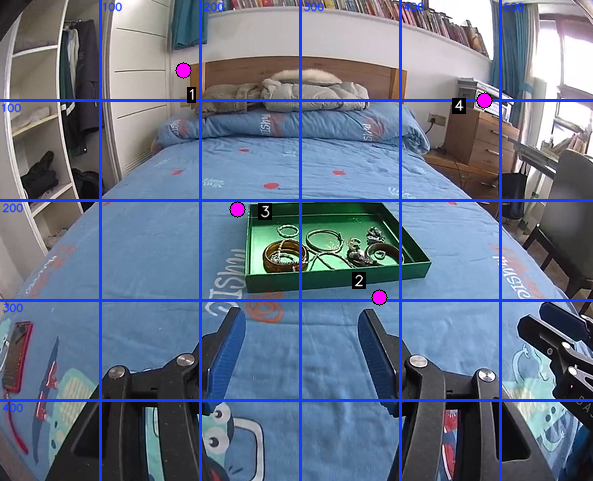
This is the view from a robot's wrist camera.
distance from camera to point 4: 117.4 cm.
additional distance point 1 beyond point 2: 106.0 cm.
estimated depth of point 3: 55.3 cm.
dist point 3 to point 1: 167.5 cm.
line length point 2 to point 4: 186.7 cm.
